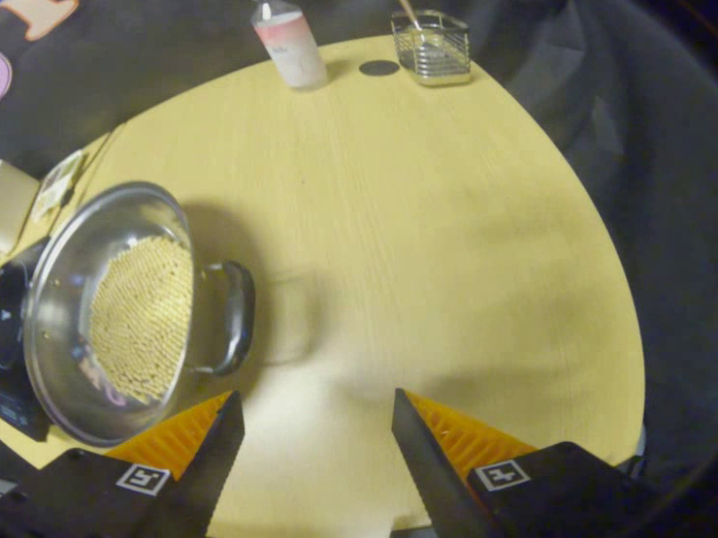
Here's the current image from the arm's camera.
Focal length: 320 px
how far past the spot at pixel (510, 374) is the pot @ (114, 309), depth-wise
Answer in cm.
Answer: 6.2 cm
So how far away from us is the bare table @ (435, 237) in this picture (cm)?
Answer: 24.5 cm
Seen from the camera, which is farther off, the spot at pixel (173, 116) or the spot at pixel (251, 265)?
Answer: the spot at pixel (173, 116)
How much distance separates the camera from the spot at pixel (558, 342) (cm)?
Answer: 19.8 cm
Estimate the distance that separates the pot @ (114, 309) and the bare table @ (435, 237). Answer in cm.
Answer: 33.2 cm
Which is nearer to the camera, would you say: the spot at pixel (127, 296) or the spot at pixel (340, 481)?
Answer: the spot at pixel (340, 481)
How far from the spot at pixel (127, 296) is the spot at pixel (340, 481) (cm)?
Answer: 28.8 cm
